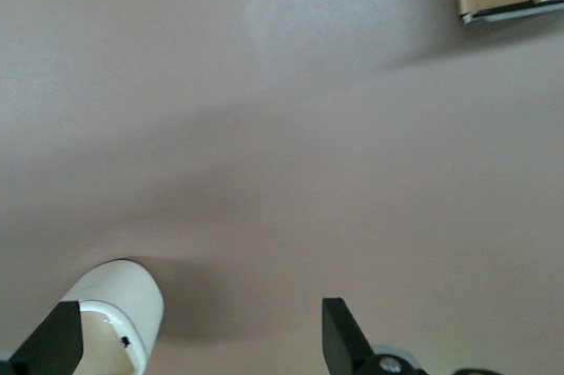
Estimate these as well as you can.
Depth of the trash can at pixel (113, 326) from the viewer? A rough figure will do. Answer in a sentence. The trash can at pixel (113, 326) sits about 48 centimeters away.
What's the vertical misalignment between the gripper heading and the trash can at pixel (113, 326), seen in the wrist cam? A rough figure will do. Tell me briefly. Roughly 19 centimeters down.
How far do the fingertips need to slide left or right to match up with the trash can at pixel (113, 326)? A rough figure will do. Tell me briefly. 13 centimeters to the left.
